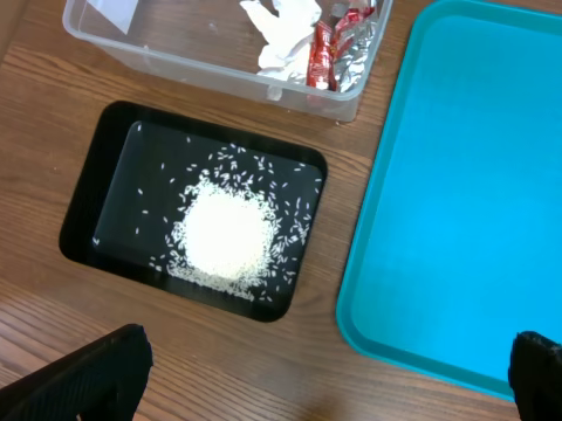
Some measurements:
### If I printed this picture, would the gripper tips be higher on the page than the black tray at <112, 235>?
no

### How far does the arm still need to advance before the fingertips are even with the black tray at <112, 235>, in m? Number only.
0.319

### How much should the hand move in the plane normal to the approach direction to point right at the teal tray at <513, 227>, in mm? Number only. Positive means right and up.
[196, -123]

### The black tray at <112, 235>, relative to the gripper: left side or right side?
left

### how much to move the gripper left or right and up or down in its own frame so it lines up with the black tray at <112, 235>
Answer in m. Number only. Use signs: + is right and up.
[-0.260, -0.150]

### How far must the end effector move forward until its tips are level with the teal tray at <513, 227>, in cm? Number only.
29.0

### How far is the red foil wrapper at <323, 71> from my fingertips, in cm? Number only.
35.9

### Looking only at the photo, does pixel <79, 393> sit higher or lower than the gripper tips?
lower

